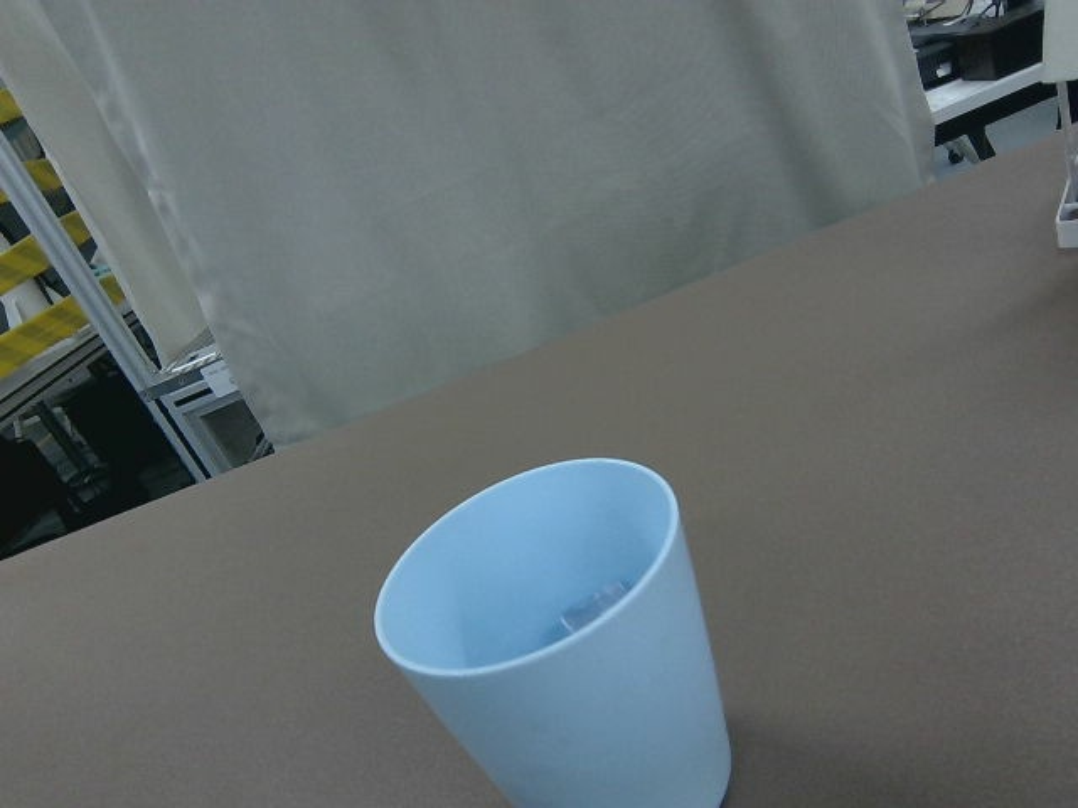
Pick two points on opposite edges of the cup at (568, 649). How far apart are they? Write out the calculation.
Real size ~ 6.7 cm
Endpoints: (413, 684), (703, 620)
Apparent size = sqrt((703 - 413)**2 + (684 - 620)**2) = 297 px
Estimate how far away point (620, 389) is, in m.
0.444
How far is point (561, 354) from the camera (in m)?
0.537
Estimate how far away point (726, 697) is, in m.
0.230
